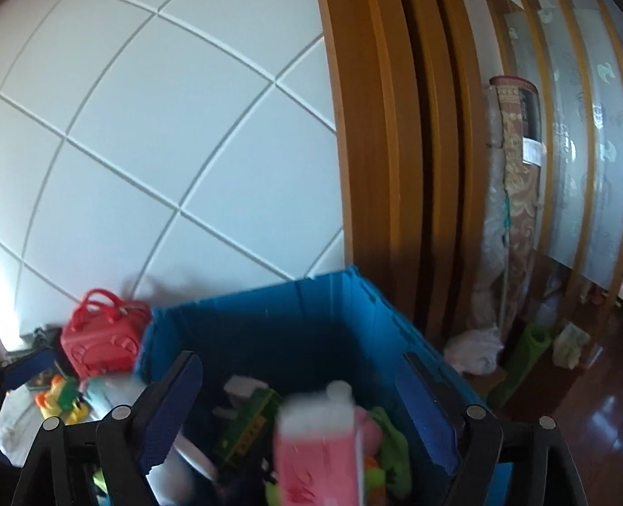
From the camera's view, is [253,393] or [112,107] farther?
[112,107]

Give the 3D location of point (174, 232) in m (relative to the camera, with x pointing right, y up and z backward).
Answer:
(-0.363, 0.060, -0.679)

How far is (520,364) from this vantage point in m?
0.913

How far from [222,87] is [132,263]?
534 millimetres

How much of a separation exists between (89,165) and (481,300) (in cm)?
136.1

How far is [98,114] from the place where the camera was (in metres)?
0.496

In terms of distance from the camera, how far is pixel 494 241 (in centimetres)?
82.2

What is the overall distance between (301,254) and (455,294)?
561mm

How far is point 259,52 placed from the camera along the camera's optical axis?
0.583 metres

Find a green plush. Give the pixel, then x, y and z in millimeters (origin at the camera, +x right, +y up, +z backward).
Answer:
[388,448], at (121, -291, -332)

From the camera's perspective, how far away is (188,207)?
0.670 meters

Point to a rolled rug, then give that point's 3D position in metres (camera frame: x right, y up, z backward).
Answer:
[516,160], at (0.737, 0.351, -0.759)

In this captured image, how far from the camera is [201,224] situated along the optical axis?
2.284 ft

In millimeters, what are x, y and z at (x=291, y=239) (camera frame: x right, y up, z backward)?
(-58, 40, -790)

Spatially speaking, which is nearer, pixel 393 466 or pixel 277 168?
pixel 393 466

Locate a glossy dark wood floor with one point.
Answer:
(597, 412)

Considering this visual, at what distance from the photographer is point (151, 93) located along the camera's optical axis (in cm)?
53.5

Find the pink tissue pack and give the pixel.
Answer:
[320, 470]

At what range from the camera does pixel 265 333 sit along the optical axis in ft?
1.773

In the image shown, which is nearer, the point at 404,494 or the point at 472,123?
the point at 404,494

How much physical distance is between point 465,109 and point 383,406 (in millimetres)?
803
